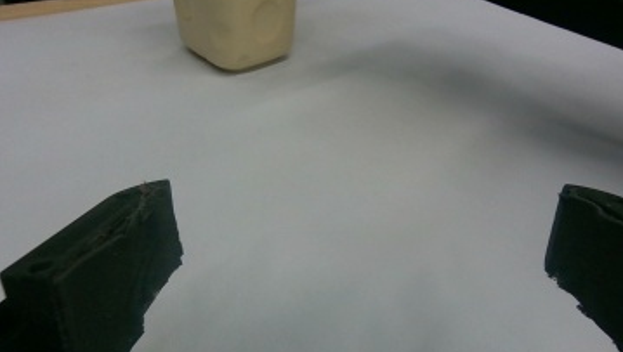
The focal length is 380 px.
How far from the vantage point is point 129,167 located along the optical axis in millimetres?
231

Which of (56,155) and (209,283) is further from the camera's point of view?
(56,155)

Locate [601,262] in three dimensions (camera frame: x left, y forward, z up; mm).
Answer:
(-57, 71, -17)

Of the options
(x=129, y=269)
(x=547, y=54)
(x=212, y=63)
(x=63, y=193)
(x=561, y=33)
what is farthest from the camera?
(x=561, y=33)

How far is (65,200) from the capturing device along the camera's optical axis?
0.683 ft

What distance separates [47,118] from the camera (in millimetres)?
258

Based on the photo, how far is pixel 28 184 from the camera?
21.4cm

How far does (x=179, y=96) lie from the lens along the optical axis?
0.292 meters

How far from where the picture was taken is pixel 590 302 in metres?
0.074

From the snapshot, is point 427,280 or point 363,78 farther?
point 363,78

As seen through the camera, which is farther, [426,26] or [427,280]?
[426,26]

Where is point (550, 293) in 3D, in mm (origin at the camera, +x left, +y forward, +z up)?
(-125, 190, -62)

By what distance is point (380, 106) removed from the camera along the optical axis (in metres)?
0.308

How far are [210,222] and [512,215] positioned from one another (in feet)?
0.596

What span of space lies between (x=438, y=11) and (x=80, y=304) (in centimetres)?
53.7

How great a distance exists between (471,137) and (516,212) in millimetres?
76

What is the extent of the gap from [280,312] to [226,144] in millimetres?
125

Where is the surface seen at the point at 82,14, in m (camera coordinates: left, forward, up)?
(0.227, 0.383, 0.160)

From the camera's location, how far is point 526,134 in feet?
0.979

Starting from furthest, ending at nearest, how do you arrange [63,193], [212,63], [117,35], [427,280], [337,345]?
[117,35] → [212,63] → [63,193] → [427,280] → [337,345]

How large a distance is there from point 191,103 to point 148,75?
0.180ft

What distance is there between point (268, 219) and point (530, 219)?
161 mm

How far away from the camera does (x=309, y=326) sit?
16.7cm
